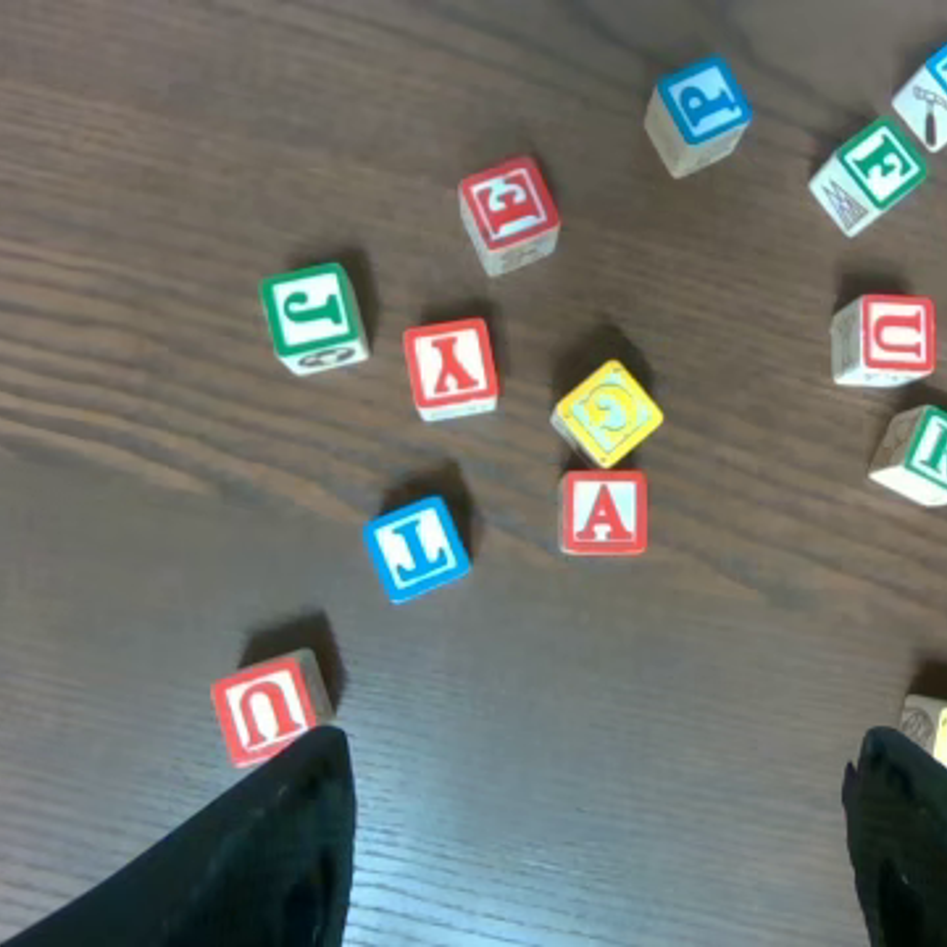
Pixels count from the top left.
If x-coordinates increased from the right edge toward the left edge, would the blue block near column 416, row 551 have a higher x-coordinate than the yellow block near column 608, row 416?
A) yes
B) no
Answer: A) yes
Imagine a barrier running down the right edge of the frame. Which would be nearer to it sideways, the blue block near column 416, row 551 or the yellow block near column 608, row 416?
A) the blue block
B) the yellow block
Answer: B) the yellow block
